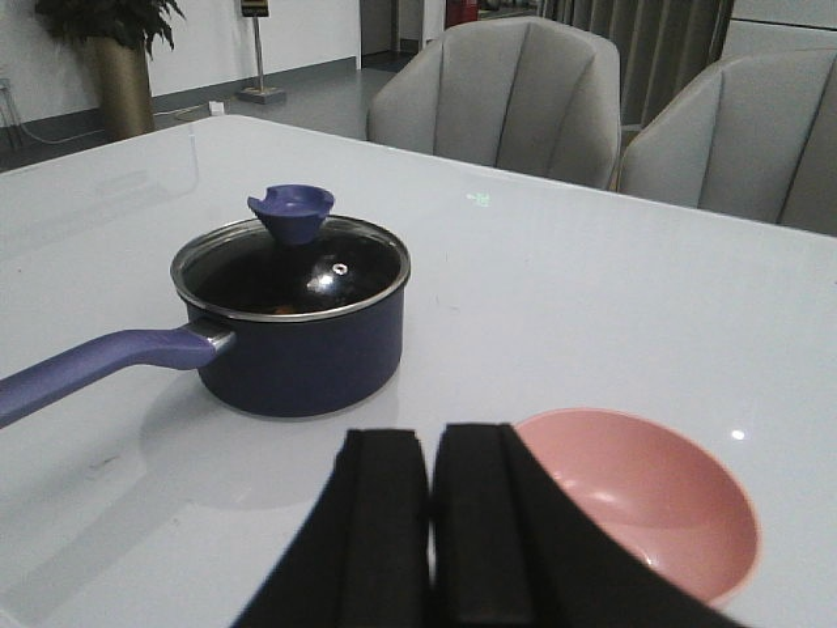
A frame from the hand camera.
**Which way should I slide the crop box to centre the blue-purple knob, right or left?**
left

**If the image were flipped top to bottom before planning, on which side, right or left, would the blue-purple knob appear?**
left

